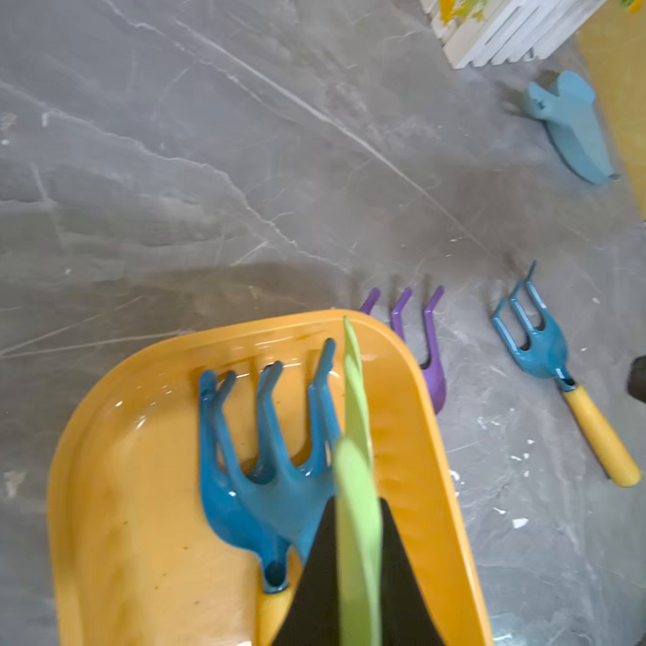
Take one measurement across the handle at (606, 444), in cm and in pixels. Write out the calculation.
True size ≈ 10.1 cm
Opposite edges: (571, 390), (632, 485)
Size in the image = √((632 − 571)² + (485 − 390)²) = 113 px
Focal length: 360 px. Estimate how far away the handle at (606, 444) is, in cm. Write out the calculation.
Distance from the camera = focal length × true size / size in the image = 360 × 10.1 / 113 = 32.2 cm
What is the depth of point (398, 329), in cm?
27.7
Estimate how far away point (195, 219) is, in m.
0.228
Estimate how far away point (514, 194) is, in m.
0.388
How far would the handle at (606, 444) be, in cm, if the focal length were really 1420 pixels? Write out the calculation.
Distance from the camera = focal length × true size / size in the image = 1420 × 10.1 / 113 = 126.9 cm
